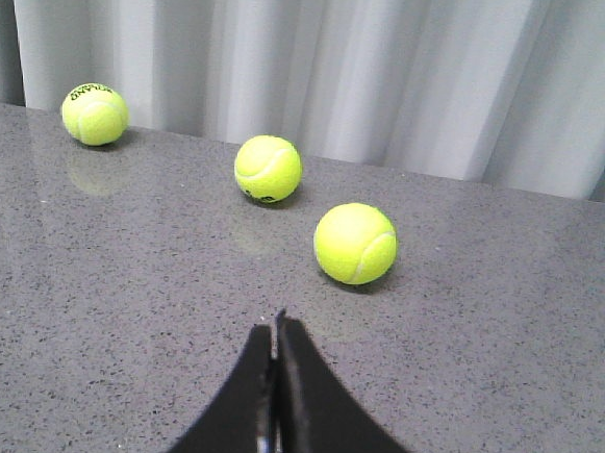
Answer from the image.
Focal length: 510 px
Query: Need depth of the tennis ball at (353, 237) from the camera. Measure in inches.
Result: 15.6 in
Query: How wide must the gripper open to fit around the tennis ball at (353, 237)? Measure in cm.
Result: 6.5 cm
